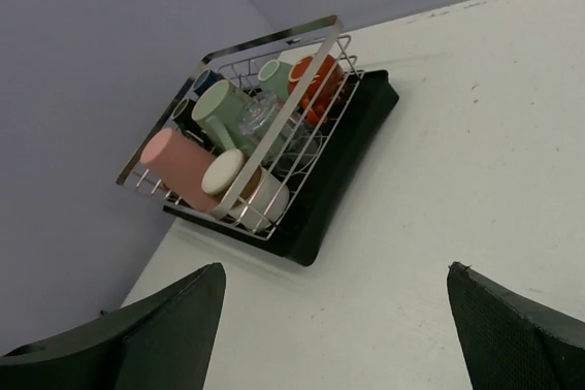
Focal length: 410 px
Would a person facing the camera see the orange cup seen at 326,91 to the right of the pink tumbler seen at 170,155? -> no
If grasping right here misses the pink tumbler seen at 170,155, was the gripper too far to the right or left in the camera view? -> right
